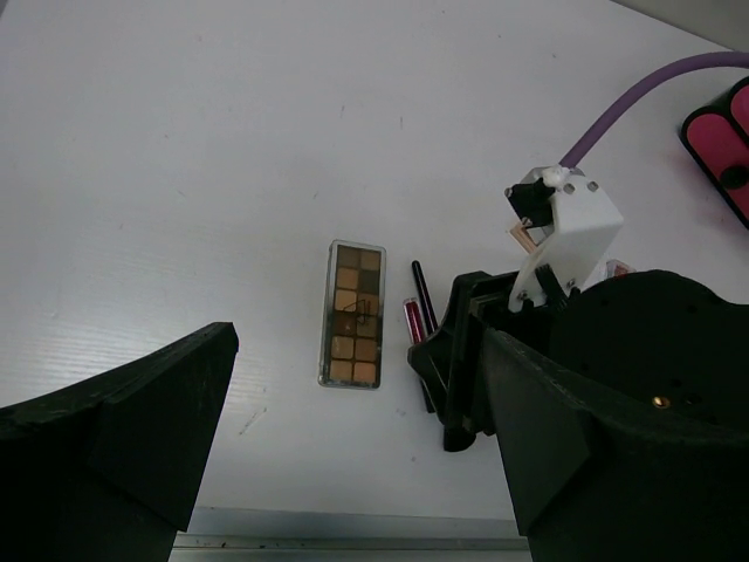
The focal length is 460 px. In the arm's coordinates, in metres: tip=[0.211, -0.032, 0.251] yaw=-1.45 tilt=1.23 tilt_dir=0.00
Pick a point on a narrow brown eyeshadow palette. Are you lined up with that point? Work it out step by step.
Narrow brown eyeshadow palette: pixel (355, 297)
Where the gripper would land if it went straight down: (273, 397)
Offset right in the image ≈ 0.064 m
Offset up in the image ≈ 0.088 m
Image right, in the arm's axes = (cos(yaw), sin(yaw)) = (cos(-1.45), sin(-1.45)) = (0.121, -0.993)
Image up, in the arm's axes = (-sin(yaw), cos(yaw)) = (0.993, 0.121)
Move = offset right * image right + offset up * image up = 0.064 * (0.121, -0.993) + 0.088 * (0.993, 0.121) = (0.095, -0.053) m
New position = tip + move = (0.211, -0.032) + (0.095, -0.053) = (0.306, -0.085) m
Distance to move = sqrt(0.095^2 + (-0.053)^2) = 0.109 m
Lined up (within 0.02 m)? 0.109 >= 0.02, so no
